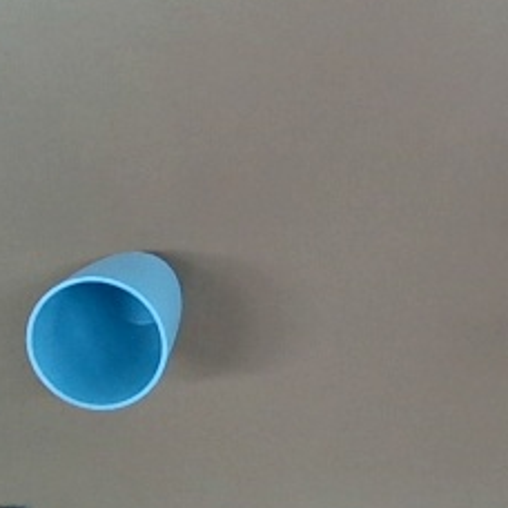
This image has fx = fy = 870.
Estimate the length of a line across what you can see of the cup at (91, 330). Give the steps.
Physical span ≈ 8.1 cm
Edge pixels: (27, 330), (177, 330)
Apparent span = 177 − 27 = 150 px
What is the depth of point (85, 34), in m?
0.542
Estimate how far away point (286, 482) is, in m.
0.605
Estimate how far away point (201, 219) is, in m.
0.566
